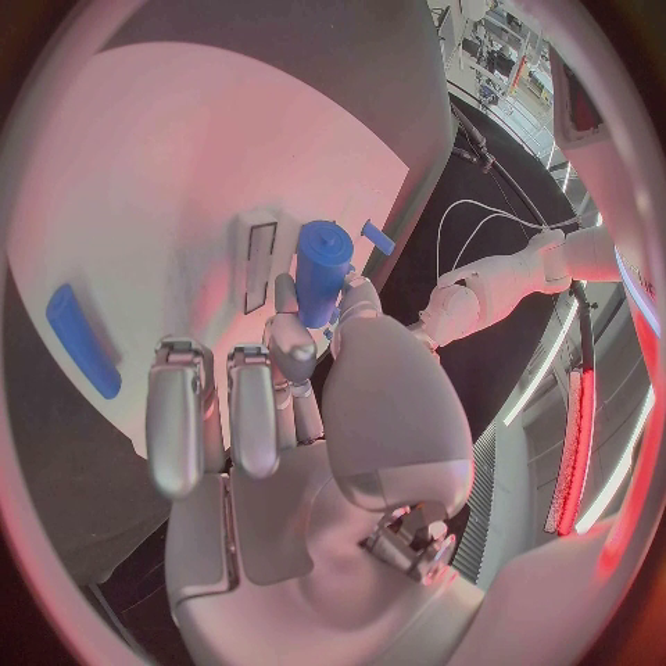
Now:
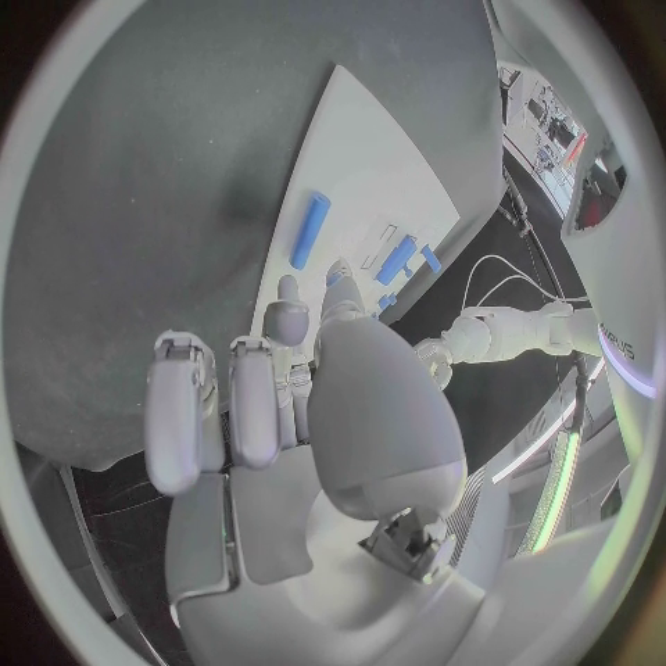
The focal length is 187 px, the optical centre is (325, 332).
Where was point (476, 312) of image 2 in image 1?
[455, 277]
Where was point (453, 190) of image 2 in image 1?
[384, 130]
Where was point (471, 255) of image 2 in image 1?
[434, 211]
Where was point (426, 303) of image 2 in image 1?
[396, 280]
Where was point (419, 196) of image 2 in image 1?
[317, 152]
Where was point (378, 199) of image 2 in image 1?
[208, 200]
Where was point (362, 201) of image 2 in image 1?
[174, 226]
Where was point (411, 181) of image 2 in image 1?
[278, 130]
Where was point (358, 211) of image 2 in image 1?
[178, 245]
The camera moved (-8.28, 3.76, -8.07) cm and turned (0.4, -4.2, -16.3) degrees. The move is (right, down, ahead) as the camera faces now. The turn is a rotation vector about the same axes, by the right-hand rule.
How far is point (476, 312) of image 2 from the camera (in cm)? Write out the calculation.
In image 1: (455, 277)
Lens distortion: too large to triangulate
Depth: about 39.7 cm
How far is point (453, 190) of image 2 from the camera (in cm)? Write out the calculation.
In image 1: (384, 130)
Lens distortion: too large to triangulate
Depth: about 21.5 cm
